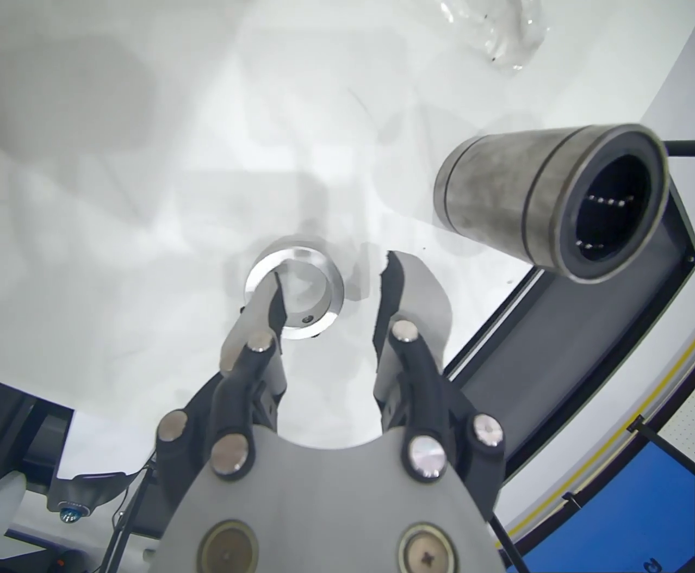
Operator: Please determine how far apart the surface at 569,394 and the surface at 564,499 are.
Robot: The distance is about 218.2 centimeters.
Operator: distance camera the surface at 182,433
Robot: The camera is 6.6 centimeters from the surface at 182,433.
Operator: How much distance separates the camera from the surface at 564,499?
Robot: It's 187.9 centimeters away.
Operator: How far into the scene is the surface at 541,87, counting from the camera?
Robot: I'd say 12.1 centimeters.
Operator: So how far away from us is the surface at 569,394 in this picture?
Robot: It's 61.1 centimeters away.
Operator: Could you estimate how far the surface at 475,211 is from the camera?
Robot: Roughly 10.6 centimeters.
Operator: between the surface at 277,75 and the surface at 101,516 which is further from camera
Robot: It would be the surface at 101,516.
